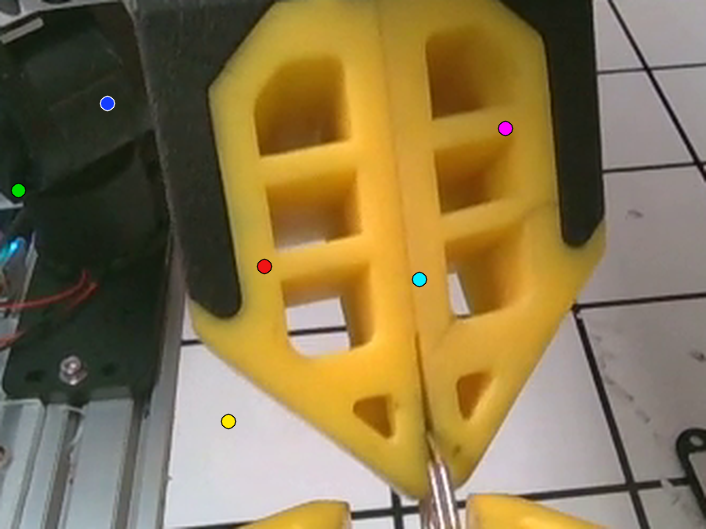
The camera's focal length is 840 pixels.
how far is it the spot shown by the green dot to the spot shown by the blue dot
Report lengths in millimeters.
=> 55
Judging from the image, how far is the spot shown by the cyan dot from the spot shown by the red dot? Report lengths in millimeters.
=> 18
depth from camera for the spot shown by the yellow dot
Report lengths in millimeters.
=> 389
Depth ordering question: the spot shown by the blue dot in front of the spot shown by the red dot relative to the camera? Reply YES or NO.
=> NO
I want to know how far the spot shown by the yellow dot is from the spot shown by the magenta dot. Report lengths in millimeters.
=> 313
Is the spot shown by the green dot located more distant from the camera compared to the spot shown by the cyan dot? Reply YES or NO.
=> YES
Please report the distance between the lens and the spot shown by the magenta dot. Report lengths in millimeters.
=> 97
